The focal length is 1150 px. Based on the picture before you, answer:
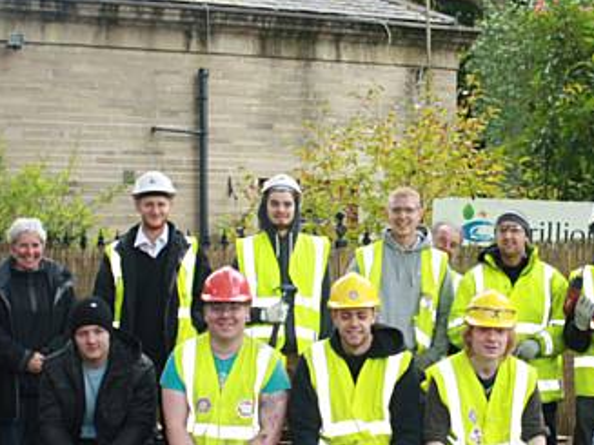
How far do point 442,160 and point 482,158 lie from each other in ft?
1.46

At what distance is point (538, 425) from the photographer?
5698 millimetres

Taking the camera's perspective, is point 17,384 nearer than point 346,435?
No

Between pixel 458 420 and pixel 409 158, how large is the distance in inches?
250

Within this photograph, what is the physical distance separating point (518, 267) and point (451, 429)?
1400 millimetres

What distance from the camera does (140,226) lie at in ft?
23.0

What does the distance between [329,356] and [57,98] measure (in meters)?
12.0

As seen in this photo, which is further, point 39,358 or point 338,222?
point 338,222

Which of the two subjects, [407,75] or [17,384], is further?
[407,75]

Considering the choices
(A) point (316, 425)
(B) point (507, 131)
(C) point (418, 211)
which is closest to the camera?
(A) point (316, 425)

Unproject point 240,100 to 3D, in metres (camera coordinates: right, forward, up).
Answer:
(-0.86, 17.85, 1.87)

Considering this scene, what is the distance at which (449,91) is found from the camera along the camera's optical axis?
62.0ft

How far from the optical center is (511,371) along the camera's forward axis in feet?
18.6

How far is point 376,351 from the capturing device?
18.8 feet

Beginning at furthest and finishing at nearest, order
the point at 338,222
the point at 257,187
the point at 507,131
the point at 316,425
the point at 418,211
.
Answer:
the point at 257,187 > the point at 507,131 > the point at 338,222 > the point at 418,211 > the point at 316,425

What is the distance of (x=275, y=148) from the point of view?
709 inches

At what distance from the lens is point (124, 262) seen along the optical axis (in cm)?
694

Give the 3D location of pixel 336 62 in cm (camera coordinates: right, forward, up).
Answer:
(64, 1827, 252)

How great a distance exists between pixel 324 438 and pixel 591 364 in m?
1.76

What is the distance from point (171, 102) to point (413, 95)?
392 centimetres

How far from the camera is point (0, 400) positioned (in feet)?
24.1

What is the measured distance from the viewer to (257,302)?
6782 millimetres

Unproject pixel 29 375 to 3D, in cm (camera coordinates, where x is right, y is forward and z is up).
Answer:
(-163, 712, -93)
